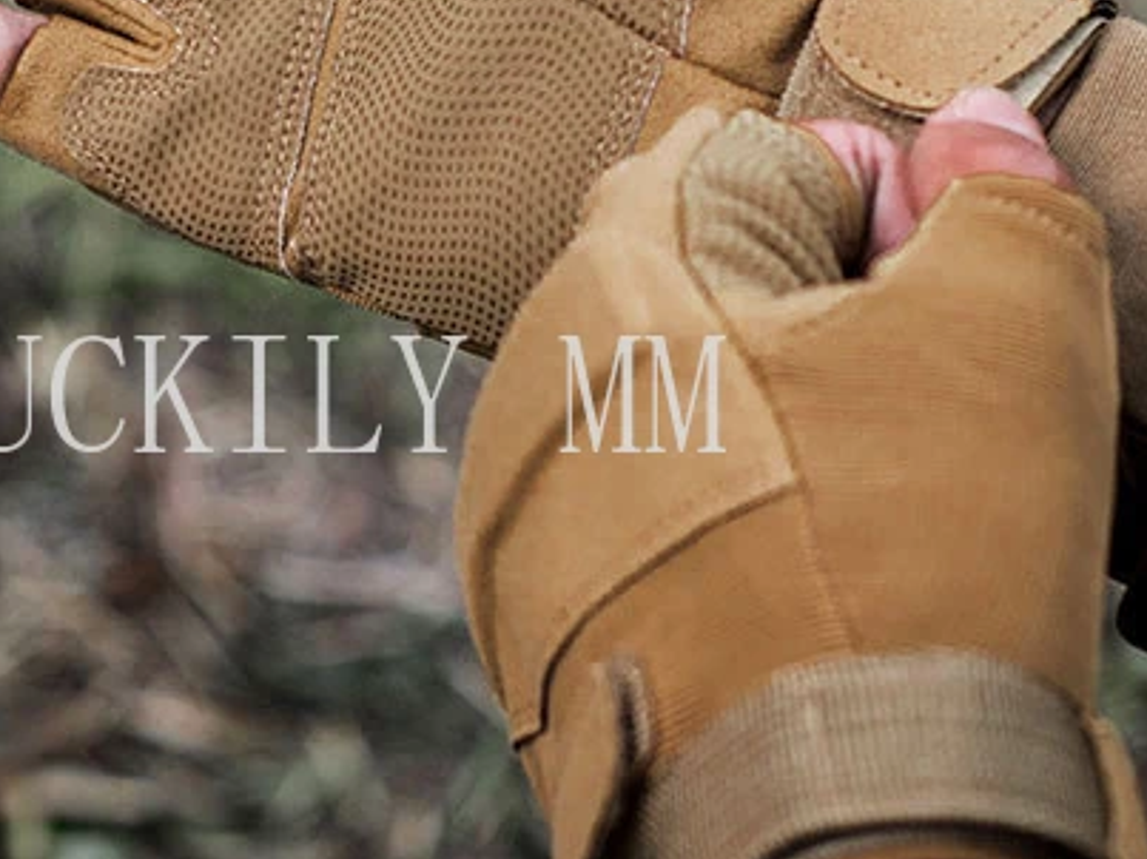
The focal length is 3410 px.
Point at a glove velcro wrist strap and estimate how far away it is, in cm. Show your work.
Pixel: (832, 800)
Opposite edges: (559, 846), (1134, 789)
Span in pixels = sqrt((1134 - 559)**2 + (846 - 789)**2) = 578 px
Real span ~ 6.9 cm
Depth = focal length * real span / span in pixels = 3410 * 6.9 / 578 = 40.7 cm
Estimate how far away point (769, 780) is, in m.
0.406
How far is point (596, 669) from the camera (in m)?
0.425
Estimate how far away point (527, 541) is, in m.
0.439
